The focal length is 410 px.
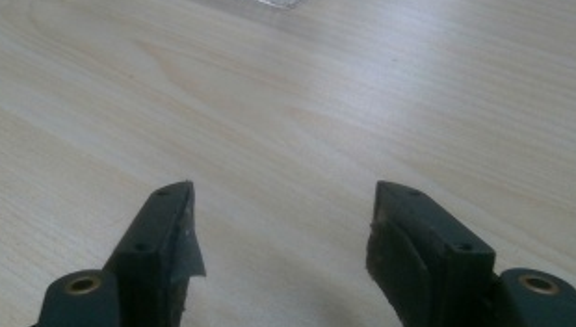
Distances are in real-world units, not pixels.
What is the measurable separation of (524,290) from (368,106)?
0.130 meters

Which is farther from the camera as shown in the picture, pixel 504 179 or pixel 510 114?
pixel 510 114

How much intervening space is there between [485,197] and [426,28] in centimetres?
12.2

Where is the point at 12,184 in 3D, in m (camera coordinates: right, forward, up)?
(-0.097, 0.133, -0.007)

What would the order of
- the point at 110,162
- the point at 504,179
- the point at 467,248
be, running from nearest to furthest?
the point at 467,248 → the point at 110,162 → the point at 504,179

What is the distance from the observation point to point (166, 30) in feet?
0.683

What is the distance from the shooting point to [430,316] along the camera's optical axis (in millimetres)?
75

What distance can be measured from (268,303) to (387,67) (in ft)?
0.457

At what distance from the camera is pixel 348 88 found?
7.66 inches

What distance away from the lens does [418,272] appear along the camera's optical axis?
78mm

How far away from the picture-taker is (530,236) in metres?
0.150

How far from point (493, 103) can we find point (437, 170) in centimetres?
6.0

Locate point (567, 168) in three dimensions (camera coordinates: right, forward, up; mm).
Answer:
(114, 177, -2)

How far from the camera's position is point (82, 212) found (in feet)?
0.425

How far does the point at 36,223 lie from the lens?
124 mm

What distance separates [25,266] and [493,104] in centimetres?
20.4

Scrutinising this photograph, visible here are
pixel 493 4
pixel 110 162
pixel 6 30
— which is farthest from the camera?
pixel 493 4

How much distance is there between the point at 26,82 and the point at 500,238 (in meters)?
0.199

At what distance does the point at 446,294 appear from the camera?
0.071m

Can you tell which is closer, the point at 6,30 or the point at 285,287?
the point at 285,287

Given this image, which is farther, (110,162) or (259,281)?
(110,162)

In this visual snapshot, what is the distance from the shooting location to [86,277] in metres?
0.061

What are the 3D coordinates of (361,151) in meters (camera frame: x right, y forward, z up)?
(0.029, 0.167, 0.005)
